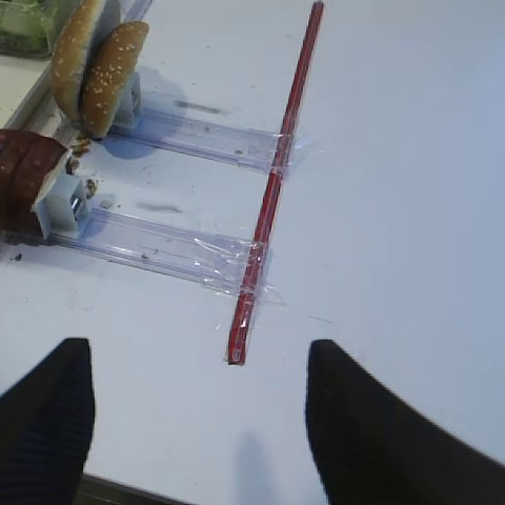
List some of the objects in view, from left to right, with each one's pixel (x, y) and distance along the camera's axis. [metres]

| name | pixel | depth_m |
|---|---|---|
| sesame burger bun | [93, 21] | 0.326 |
| sesame burger bun | [114, 65] | 0.326 |
| red strip | [246, 300] | 0.321 |

